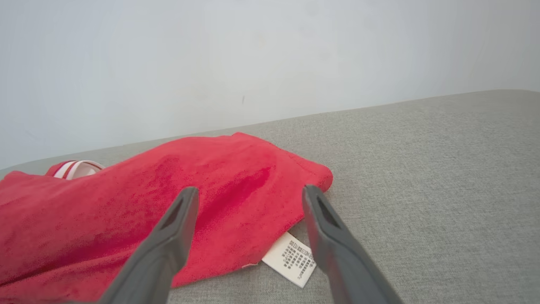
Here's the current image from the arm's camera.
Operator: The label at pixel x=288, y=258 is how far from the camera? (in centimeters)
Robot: 18.5 cm.
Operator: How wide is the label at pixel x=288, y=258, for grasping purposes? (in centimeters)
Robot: 3.5 cm.
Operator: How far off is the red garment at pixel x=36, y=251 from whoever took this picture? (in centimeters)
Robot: 18.2 cm.
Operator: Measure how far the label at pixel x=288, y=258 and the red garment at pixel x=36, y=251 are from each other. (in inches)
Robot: 7.2 in.
